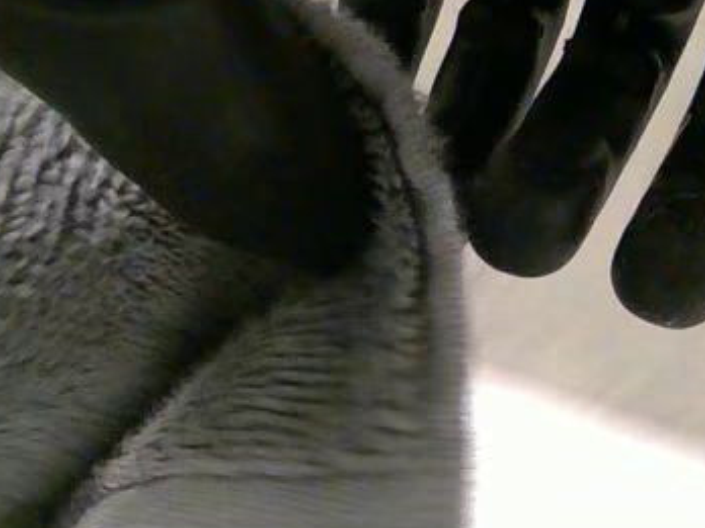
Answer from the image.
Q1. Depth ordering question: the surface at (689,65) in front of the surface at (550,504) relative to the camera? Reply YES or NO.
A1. NO.

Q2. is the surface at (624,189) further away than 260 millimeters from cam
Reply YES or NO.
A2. YES.

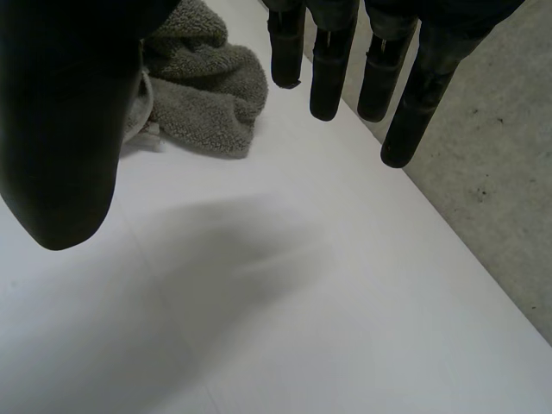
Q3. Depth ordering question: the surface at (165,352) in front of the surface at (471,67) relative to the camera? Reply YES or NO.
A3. YES.

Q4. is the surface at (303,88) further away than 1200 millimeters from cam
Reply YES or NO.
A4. NO.

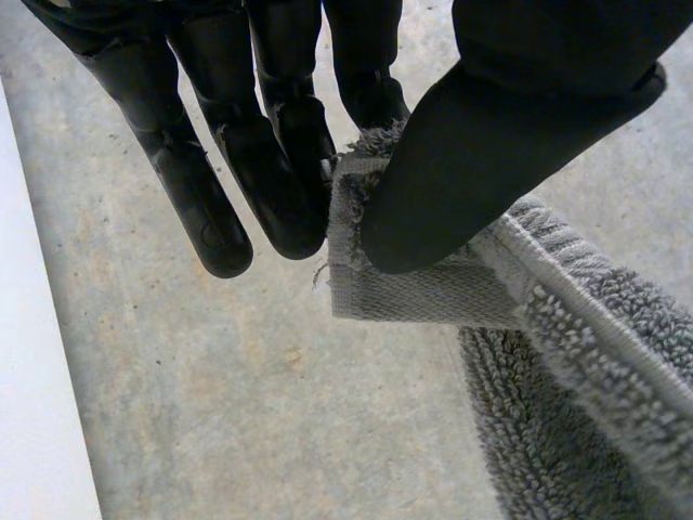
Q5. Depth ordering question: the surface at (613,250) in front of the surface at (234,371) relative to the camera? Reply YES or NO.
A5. NO.

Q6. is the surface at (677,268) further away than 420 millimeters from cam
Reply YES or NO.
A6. YES.

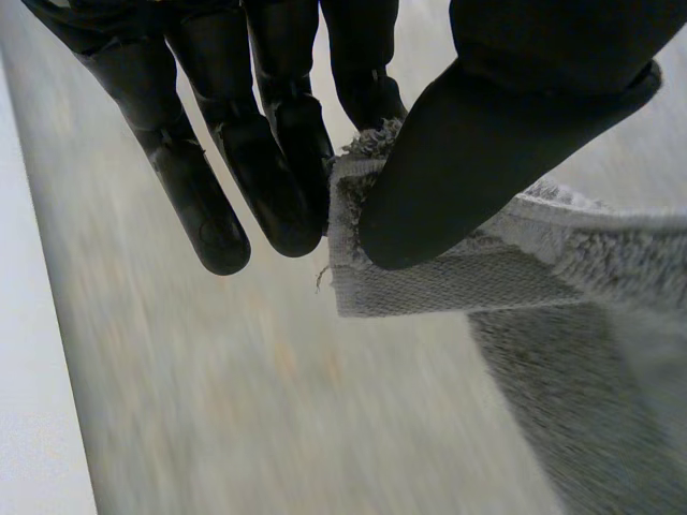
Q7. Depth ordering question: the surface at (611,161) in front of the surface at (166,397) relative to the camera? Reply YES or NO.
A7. NO.

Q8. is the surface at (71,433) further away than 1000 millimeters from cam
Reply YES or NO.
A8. NO.

